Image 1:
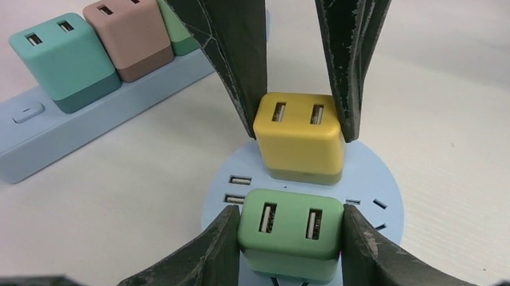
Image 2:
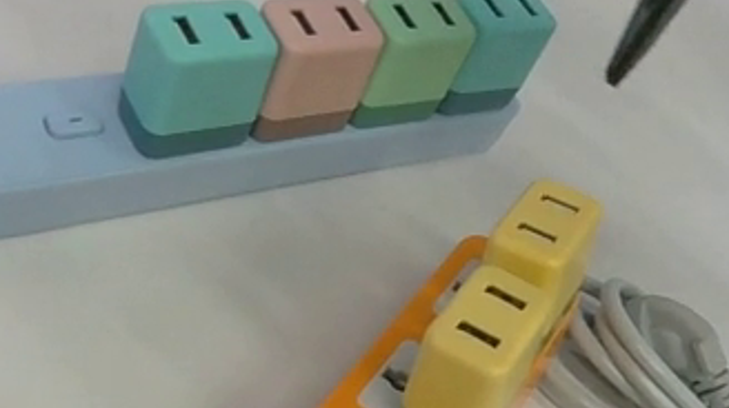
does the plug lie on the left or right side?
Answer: left
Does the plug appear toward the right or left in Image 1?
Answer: left
